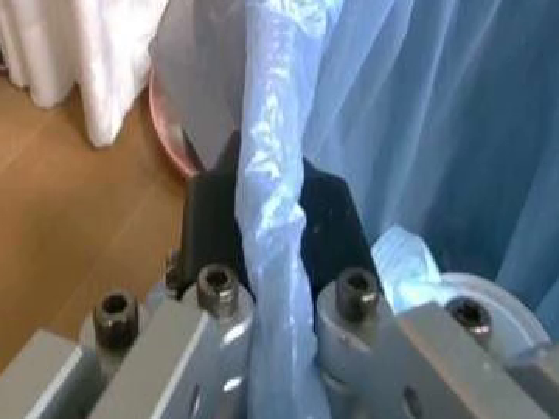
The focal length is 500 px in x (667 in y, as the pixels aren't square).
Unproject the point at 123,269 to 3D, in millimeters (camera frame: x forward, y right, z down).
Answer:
(490, -155, 45)

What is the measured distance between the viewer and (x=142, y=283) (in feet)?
1.597

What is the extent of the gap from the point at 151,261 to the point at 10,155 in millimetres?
195

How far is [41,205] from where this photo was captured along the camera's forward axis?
509 millimetres

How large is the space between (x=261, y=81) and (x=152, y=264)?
41.3 cm

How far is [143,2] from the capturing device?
1.623 ft

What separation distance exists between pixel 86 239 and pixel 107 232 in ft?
0.074

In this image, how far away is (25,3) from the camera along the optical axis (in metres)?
0.465

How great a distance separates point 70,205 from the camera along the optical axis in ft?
1.680

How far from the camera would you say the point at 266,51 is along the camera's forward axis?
109mm

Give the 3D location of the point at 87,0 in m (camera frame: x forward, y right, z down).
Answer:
(0.422, -0.170, -0.139)

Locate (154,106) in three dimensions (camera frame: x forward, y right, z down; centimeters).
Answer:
(56.1, -14.4, -8.9)

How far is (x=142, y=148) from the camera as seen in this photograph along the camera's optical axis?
0.550 meters

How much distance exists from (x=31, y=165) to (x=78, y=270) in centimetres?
12.0

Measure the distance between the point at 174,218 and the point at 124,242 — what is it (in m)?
0.055

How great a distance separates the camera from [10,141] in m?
0.538

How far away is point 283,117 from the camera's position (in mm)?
108
